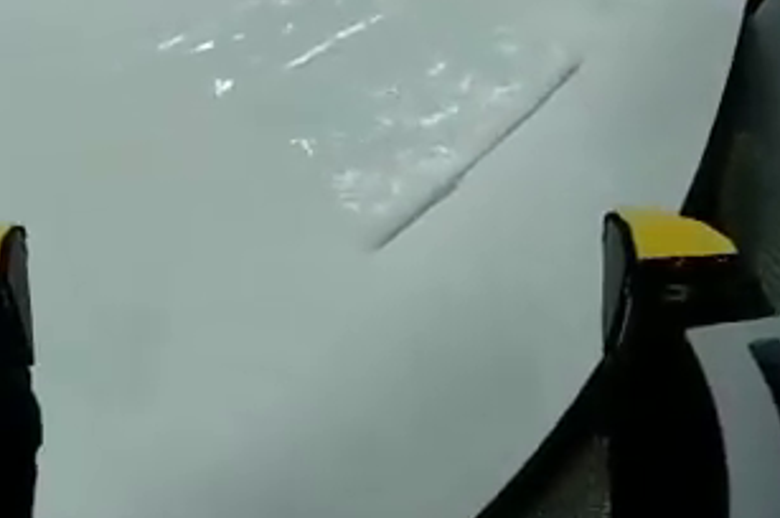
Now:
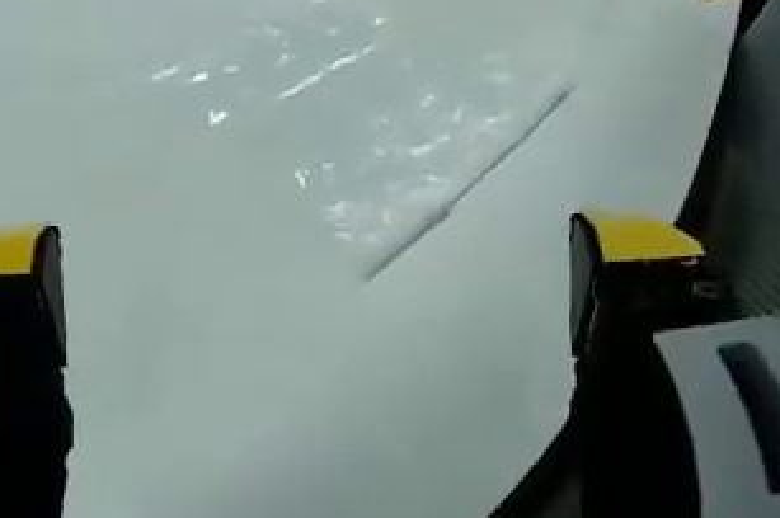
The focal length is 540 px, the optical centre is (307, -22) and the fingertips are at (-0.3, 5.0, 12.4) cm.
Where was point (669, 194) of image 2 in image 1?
[679, 171]
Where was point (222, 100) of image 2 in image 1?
[228, 68]
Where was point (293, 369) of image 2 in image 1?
[298, 344]
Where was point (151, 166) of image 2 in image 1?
[153, 137]
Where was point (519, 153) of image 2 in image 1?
[529, 124]
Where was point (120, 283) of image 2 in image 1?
[119, 258]
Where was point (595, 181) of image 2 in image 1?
[602, 154]
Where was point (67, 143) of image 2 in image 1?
[68, 116]
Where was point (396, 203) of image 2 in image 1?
[405, 172]
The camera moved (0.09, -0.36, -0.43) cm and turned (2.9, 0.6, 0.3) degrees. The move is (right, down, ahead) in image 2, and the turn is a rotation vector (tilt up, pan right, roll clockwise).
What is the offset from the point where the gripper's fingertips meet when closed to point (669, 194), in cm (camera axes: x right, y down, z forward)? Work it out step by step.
Match in image 1: (679, 171)
Lens distortion: large, but it mostly cancels out here
Corrected for the turn = (679, 171) rotated by (-2.9, -0.6, -0.3) degrees = (679, 199)
Parallax in x = 679 - 669 = 10 px
Pixels from centre = 679 - 307 = 372 px
Depth = (focal length · move right - pixels from centre · move ahead) / parallax = (540 · 0.09 - 372 · (-0.43)) / 10 = (48.6 - (-159.96)) / 10 = 208.56 / 10 = 20.9 cm
Right of the camera ≈ 18.1 cm
Down from the camera ≈ 10.8 cm
From the fingertips = (right, down, depth) - fingertips = (18.1, 10.8, 20.9) - (-0.3, 5.0, 12.4) = (18.4, 5.8, 8.5) cm
Would the fingertips close on that exact spot? no
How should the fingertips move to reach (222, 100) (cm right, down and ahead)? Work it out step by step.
Match in image 1: (228, 68)
Lens distortion: small
Corrected for the turn = (228, 68) rotated by (-2.9, -0.6, -0.3) degrees = (222, 97)
Parallax in y = 97 - 100 = -3 px, too small to triangulate
Estimated depth ≈ 34.8 cm
Right of the camera ≈ -5.6 cm
Down from the camera ≈ 8.1 cm
From the fingertips = (right, down, depth) - fingertips = (-5.6, 8.1, 34.8) - (-0.3, 5.0, 12.4) = (-5.3, 3.1, 22.4) cm
Would the fingertips close on that exact spot? no
